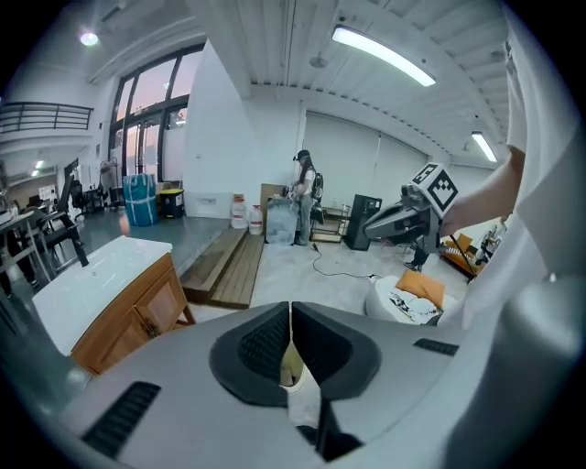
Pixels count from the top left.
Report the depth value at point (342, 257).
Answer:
2.239 m
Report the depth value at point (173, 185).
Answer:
2.517 m
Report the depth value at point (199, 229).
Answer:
1.912 m
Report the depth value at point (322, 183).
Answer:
2.081 m
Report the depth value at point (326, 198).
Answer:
2.768 m
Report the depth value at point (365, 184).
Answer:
2.733 m
